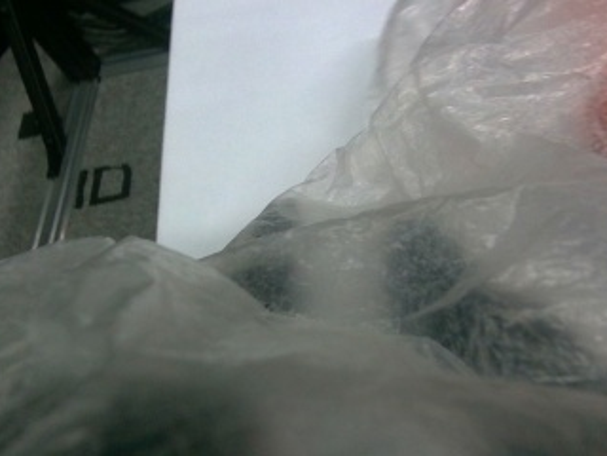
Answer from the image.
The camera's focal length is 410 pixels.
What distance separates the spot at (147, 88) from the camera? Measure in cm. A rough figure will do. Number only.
116
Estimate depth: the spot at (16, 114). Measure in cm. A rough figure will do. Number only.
115
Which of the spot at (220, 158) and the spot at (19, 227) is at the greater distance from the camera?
spot at (19, 227)
